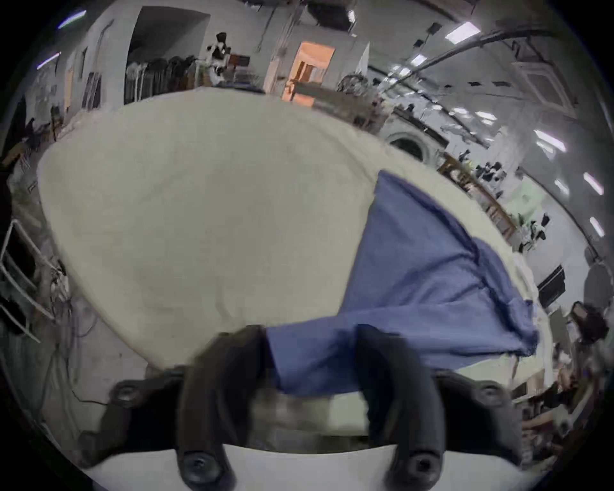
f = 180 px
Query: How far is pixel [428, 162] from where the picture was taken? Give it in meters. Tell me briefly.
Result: The z-distance from the camera to pixel [428, 162] is 1.30m.
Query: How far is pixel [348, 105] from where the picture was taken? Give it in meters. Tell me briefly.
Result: The z-distance from the camera to pixel [348, 105] is 1.25m.
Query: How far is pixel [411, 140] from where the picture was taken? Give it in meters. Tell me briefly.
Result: The z-distance from the camera to pixel [411, 140] is 1.22m.
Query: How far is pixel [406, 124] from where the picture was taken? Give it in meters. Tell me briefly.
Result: The z-distance from the camera to pixel [406, 124] is 1.12m.
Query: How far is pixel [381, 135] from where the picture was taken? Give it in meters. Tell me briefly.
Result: The z-distance from the camera to pixel [381, 135] is 1.27m.
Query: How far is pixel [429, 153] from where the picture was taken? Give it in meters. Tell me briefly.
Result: The z-distance from the camera to pixel [429, 153] is 1.23m.
